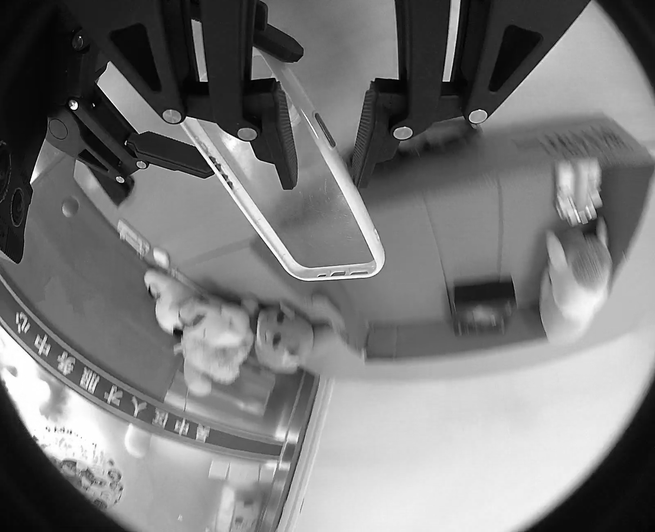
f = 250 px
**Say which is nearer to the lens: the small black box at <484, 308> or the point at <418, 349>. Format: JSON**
{"estimate": "small black box at <484, 308>"}

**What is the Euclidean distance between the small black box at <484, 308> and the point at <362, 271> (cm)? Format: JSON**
{"estimate_cm": 26.2}

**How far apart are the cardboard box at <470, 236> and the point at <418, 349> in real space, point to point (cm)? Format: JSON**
{"estimate_cm": 24.2}

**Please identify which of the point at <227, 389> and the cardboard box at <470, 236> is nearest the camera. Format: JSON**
{"estimate": "cardboard box at <470, 236>"}

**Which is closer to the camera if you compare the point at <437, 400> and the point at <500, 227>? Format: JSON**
{"estimate": "point at <500, 227>"}

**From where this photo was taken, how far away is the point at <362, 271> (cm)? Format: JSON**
{"estimate_cm": 15.6}

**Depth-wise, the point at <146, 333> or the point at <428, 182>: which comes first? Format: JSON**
{"estimate": "point at <428, 182>"}

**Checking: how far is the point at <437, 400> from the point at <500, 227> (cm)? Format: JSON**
{"estimate_cm": 73.3}

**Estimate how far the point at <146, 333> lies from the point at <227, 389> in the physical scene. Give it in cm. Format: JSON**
{"estimate_cm": 33.0}

